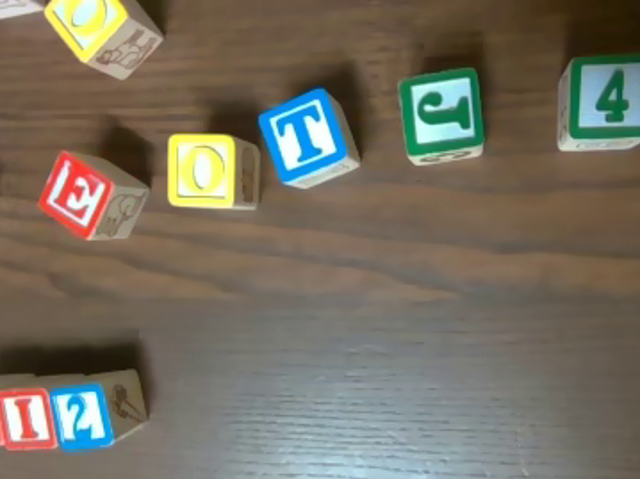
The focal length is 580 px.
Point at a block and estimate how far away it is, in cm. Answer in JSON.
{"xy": [305, 130], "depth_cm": 23.2}
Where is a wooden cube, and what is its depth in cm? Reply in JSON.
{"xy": [95, 196], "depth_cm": 25.2}
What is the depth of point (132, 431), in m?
0.30
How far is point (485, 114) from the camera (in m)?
0.25
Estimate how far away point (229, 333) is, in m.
0.28
